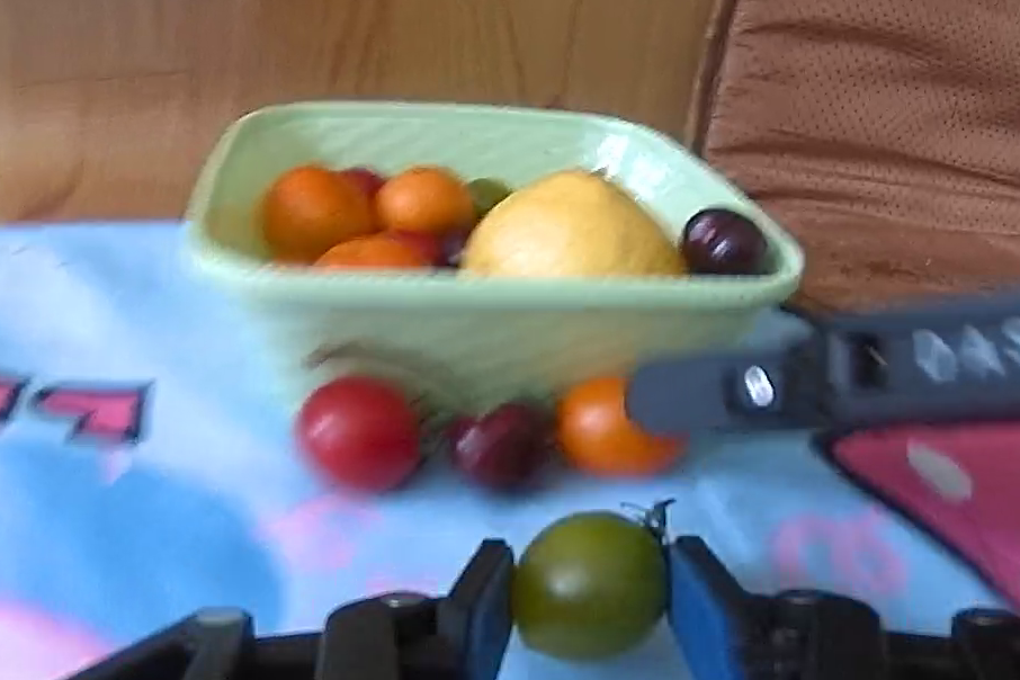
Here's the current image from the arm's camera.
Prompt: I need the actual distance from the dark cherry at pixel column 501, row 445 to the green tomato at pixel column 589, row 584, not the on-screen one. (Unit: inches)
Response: 2.4 inches

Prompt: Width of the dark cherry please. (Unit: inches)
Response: 0.9 inches

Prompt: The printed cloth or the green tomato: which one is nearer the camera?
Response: the green tomato

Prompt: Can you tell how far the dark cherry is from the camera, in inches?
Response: 7.7 inches

